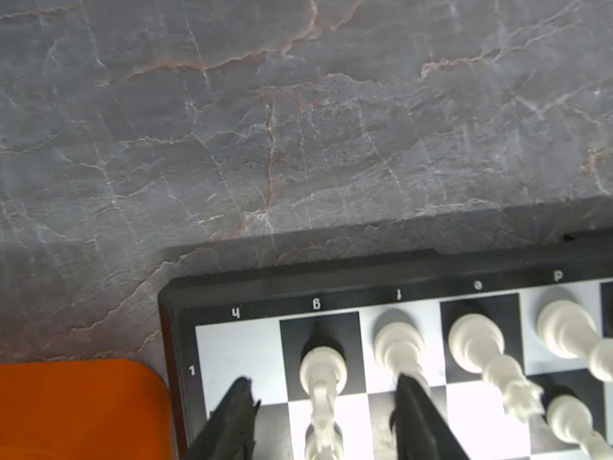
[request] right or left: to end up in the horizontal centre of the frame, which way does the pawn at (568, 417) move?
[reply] Left
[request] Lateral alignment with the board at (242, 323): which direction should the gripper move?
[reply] Left
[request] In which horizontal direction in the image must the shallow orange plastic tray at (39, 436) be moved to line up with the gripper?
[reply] Right
